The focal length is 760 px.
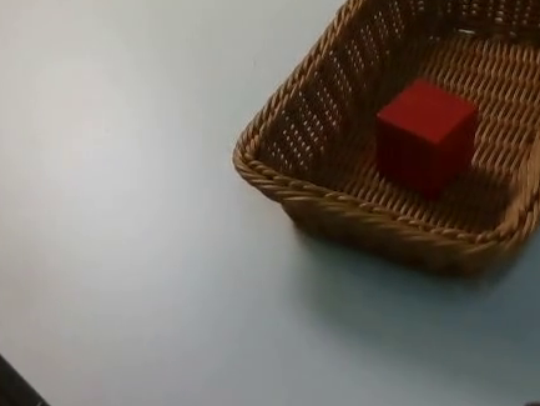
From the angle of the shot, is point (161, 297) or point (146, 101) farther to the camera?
point (146, 101)

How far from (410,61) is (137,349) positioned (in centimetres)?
33.5

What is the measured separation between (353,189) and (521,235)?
144 millimetres

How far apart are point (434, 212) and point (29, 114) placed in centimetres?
35.1

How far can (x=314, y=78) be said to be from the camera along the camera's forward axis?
22.09 inches

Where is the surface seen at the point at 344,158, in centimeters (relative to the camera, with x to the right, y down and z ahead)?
(5.6, -3.4, 57.4)

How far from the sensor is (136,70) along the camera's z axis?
2.228 feet

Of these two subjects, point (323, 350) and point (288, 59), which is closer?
point (323, 350)

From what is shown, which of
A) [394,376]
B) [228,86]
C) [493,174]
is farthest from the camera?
[228,86]

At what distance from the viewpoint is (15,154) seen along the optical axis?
0.619 metres

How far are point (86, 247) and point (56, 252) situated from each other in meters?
0.021

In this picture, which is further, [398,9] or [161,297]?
[398,9]

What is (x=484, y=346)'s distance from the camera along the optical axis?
448 mm

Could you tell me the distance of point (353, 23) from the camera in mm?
598

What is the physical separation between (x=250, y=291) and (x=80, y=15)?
0.387 m

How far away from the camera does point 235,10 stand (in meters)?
0.729

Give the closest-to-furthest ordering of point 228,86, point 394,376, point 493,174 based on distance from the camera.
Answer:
point 394,376, point 493,174, point 228,86

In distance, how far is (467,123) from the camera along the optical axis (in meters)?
0.514

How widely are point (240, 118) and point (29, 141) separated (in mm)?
172

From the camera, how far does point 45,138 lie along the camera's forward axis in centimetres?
62.9

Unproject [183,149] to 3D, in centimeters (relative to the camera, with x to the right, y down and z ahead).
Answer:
(-6.7, -4.2, 60.1)

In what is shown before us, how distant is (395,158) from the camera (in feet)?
1.739

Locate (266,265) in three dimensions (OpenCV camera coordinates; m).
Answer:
(-0.003, 0.042, 0.510)
